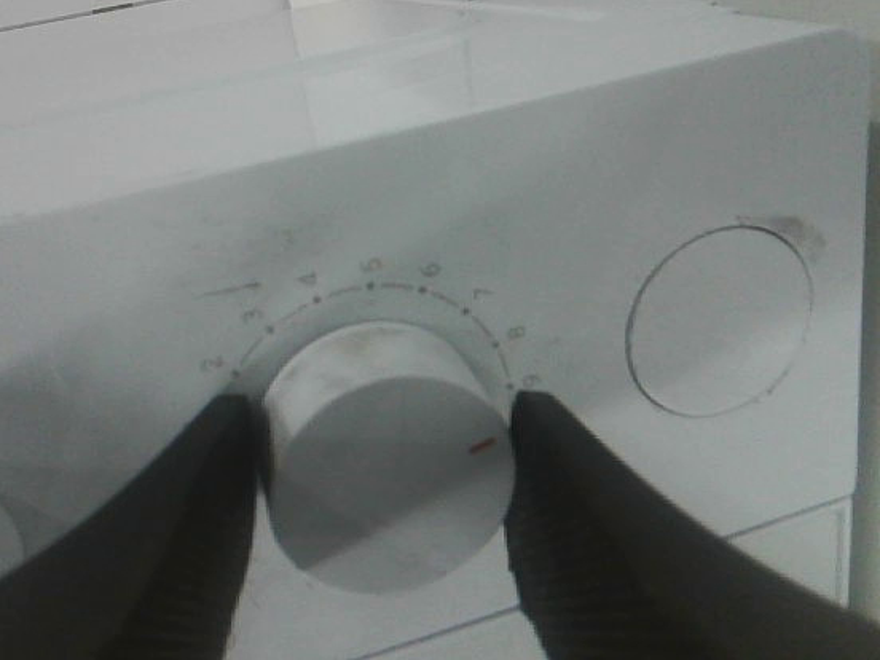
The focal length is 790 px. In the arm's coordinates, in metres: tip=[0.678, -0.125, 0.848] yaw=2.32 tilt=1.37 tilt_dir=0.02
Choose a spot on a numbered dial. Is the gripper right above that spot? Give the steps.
Numbered dial: at (386, 453)
Spot straight below the gripper: (371, 453)
Offset right in the picture ≈ 0.002 m
Offset up in the picture ≈ 0.012 m
Picture right, in the arm's axes = (cos(yaw), sin(yaw)) = (cos(2.32), sin(2.32)) = (-0.681, 0.732)
Picture up, in the arm's axes = (-sin(yaw), cos(yaw)) = (-0.732, -0.681)
Move = offset right × picture right + offset up × picture up = 0.002 × (-0.681, 0.732) + 0.012 × (-0.732, -0.681) = (-0.010, -0.007) m
New position = tip + move = (0.678, -0.125) + (-0.010, -0.007) = (0.668, -0.132) m
Length of the move = √((-0.010)² + (-0.007)²) = 0.012 m
Lined up (within 0.02 m)? 0.012 < 0.02, so yes
